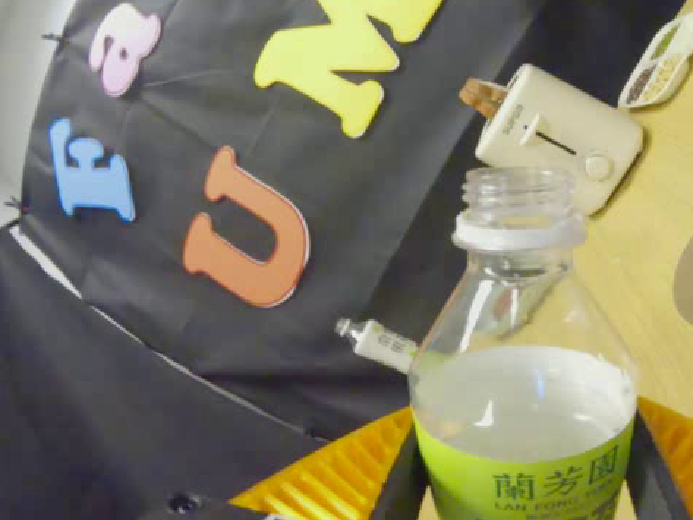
Tell me which of the small white tube near x=377, y=343 and the cream toaster near x=560, y=135 sits nearer to the lens.
The cream toaster
Distance of the spot at pixel x=323, y=374 from the lens? A rough figure will do.
998 millimeters
depth check: the spot at pixel x=305, y=500 beyond the spot at pixel x=413, y=242? True or false?
False
how far the spot at pixel x=481, y=98 from the small white tube near x=377, y=343
A rough figure will do.
381 millimeters
Along the viewing direction, how far away is the spot at pixel x=481, y=98? A rough figure will do.
488 millimeters
Tell me: the spot at pixel x=202, y=462 or the spot at pixel x=180, y=274, which is nearer the camera?
The spot at pixel x=202, y=462
